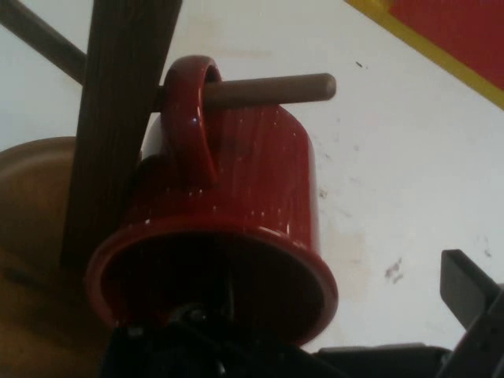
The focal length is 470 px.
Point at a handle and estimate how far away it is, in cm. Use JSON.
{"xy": [183, 118], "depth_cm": 16.1}
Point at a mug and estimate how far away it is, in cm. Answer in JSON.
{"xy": [223, 204], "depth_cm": 16.7}
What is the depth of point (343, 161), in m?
0.403
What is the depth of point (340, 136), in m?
0.420
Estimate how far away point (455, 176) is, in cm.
44.6
